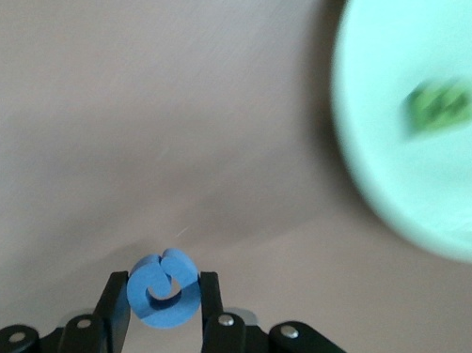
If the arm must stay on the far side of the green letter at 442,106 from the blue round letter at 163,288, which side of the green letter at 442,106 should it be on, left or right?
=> Right
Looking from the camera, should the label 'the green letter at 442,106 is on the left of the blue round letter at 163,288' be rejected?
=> Yes
